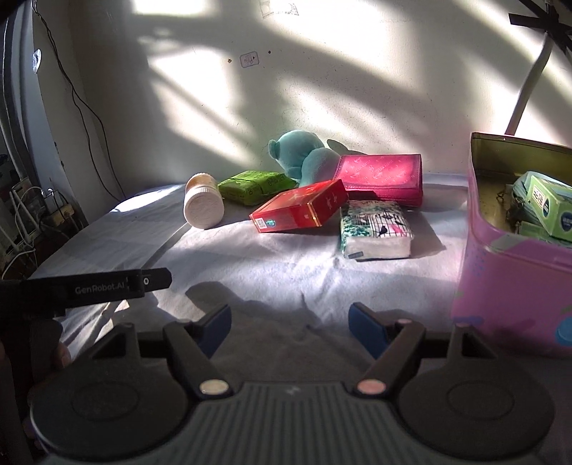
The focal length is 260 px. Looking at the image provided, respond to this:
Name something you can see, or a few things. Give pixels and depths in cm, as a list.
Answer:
- carton [299,211]: 23.5 cm
- open tin [515,286]: 9.2 cm
- tissue pack [374,234]: 19.6 cm
- bottle [203,206]: 31.2 cm
- bed [272,272]: 22.2 cm
- plush toy [304,156]: 34.5 cm

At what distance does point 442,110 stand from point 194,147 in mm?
469

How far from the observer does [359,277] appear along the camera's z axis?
0.194 metres

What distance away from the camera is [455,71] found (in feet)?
0.839

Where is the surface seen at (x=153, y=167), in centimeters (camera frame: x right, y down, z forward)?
(-35.4, -20.0, 58.9)

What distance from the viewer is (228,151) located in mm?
484

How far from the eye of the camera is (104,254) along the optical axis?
0.343 meters

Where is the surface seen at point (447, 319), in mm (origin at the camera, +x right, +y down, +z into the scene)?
(96, 46, 141)

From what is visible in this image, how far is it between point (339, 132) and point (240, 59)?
0.211 meters

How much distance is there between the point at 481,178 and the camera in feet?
0.961

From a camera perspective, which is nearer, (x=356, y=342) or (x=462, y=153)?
(x=356, y=342)

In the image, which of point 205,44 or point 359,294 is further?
point 205,44

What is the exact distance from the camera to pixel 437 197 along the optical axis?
0.924 feet

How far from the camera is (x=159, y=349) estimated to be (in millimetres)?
78

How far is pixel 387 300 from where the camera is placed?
168 mm

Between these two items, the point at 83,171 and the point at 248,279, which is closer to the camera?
the point at 248,279

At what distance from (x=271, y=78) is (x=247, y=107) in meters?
0.070

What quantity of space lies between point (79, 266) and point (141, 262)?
170 mm
